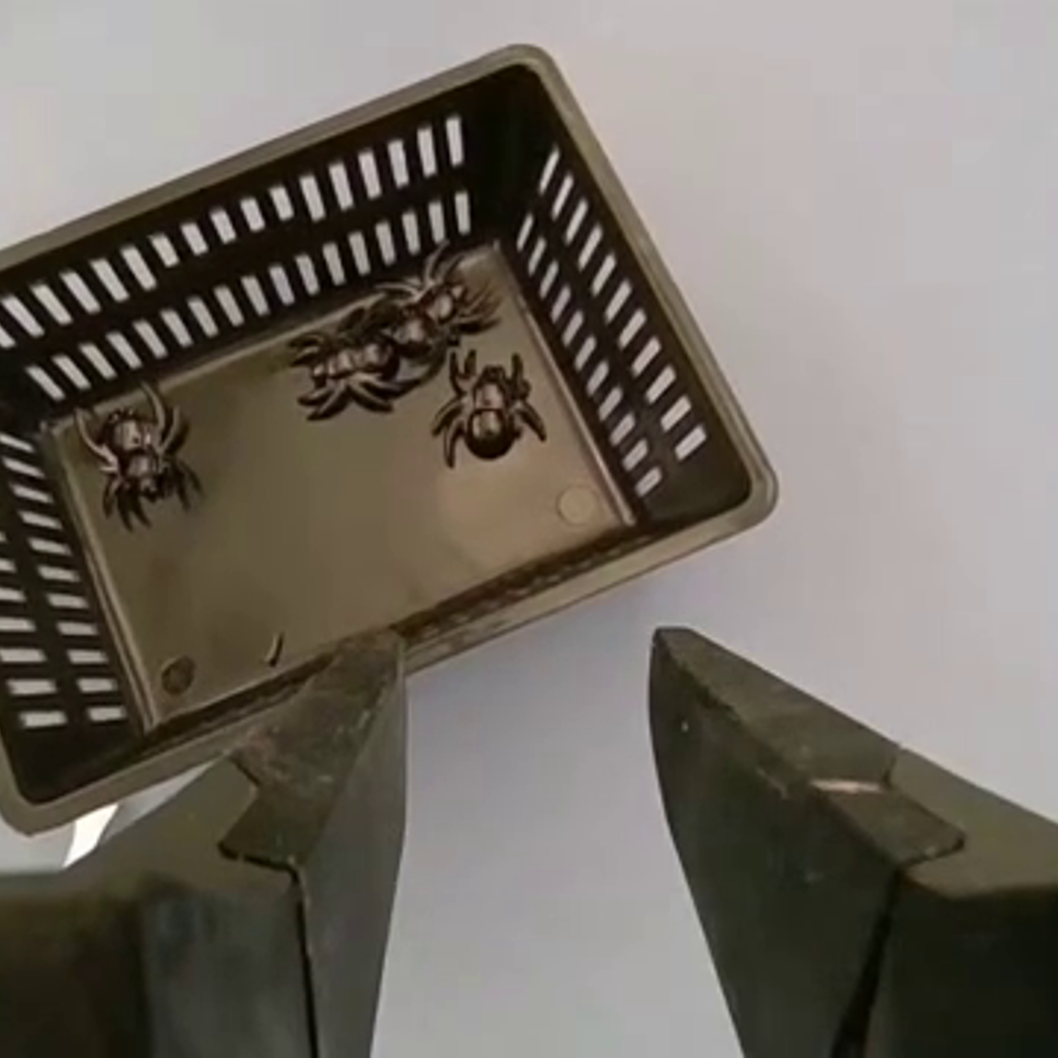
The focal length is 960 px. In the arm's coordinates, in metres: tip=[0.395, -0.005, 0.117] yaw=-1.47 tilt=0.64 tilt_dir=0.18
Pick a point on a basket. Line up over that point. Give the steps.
Basket: pixel (307, 409)
Spot straight below the gripper: (506, 750)
Gap right in the picture ≈ -0.049 m
Gap up in the picture ≈ 0.082 m
Picture right, in the arm's axes = (cos(yaw), sin(yaw)) = (cos(-1.47), sin(-1.47)) = (0.101, -0.995)
Picture up, in the arm's axes = (-sin(yaw), cos(yaw)) = (0.995, 0.101)
Move = gap right * picture right + gap up * picture up = -0.049 * (0.101, -0.995) + 0.082 * (0.995, 0.101) = (0.077, 0.057) m
Target = tip + move = (0.395, -0.005) + (0.077, 0.057) = (0.472, 0.052) m
Length of the move = sqrt(0.077^2 + 0.057^2) = 0.096 m
Lined up before moving (within 0.02 m)? 0.096 >= 0.02, so no
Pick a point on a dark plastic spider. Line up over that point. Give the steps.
Dark plastic spider: pixel (489, 412)
Spot straight below the gripper: (506, 750)
Gap right in the picture ≈ -0.003 m
Gap up in the picture ≈ 0.080 m
Picture right, in the arm's axes = (cos(yaw), sin(yaw)) = (cos(-1.47), sin(-1.47)) = (0.101, -0.995)
Picture up, in the arm's axes = (-sin(yaw), cos(yaw)) = (0.995, 0.101)
Move = gap right * picture right + gap up * picture up = -0.003 * (0.101, -0.995) + 0.080 * (0.995, 0.101) = (0.079, 0.011) m
Target = tip + move = (0.395, -0.005) + (0.079, 0.011) = (0.474, 0.006) m
Length of the move = sqrt(0.079^2 + 0.011^2) = 0.080 m
Lined up before moving (within 0.02 m)? 0.080 >= 0.02, so no
